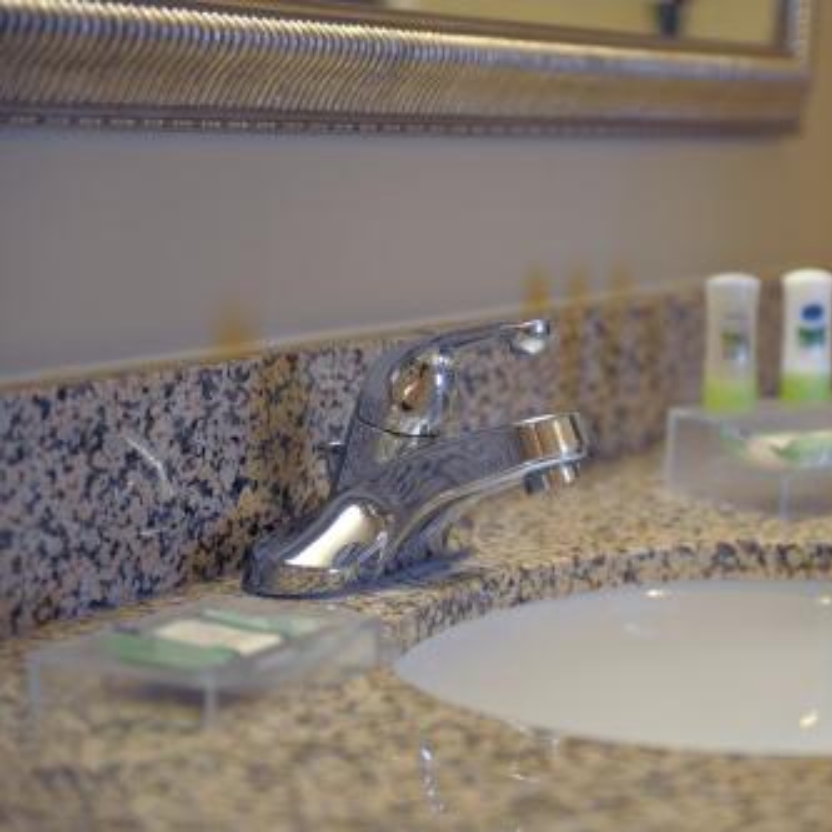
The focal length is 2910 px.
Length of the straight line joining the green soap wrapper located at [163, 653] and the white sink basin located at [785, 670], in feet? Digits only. 1.1
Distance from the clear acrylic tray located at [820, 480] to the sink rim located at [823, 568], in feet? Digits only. 0.5
